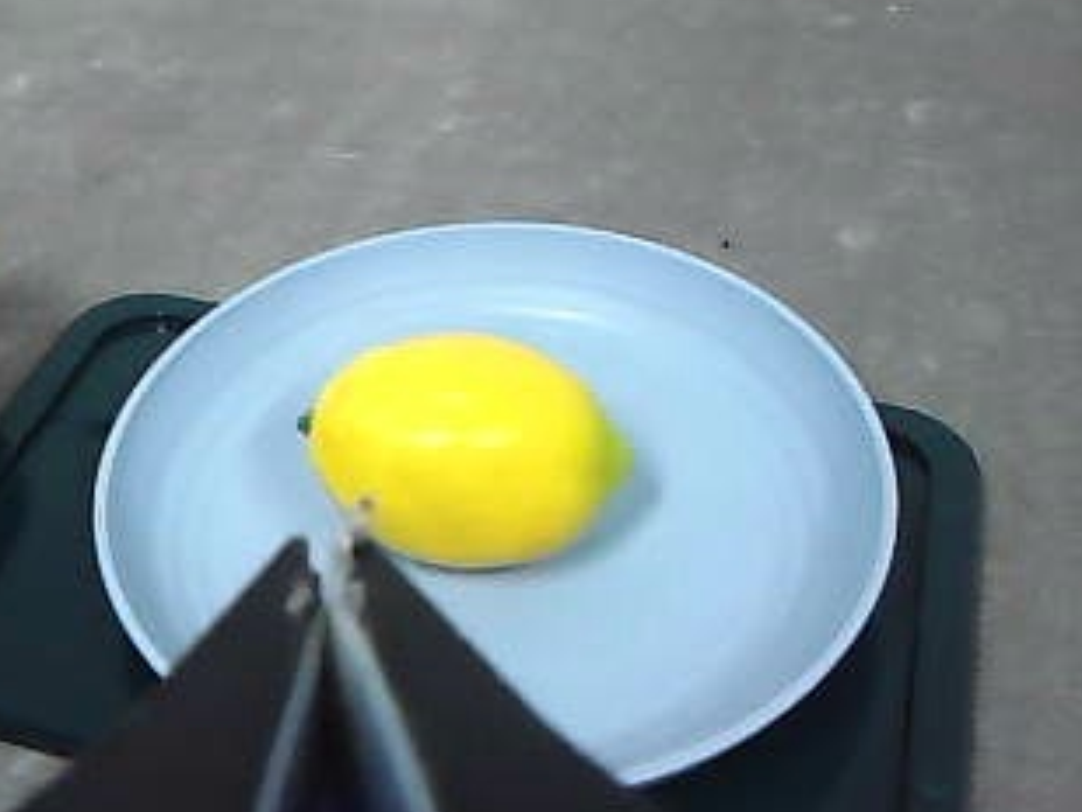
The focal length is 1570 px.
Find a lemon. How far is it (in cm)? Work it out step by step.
Pixel: (481, 453)
Edges: (369, 350), (563, 543)
Size in the image = sqrt((563 - 369)^2 + (543 - 350)^2) = 274 px
Real size: about 6.5 cm
Depth = focal length * real size / size in the image = 1570 * 6.5 / 274 = 37.2 cm
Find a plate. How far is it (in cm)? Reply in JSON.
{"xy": [723, 586], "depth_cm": 38.2}
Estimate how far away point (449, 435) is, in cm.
36.8
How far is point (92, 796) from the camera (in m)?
0.087
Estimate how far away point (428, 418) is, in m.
0.370
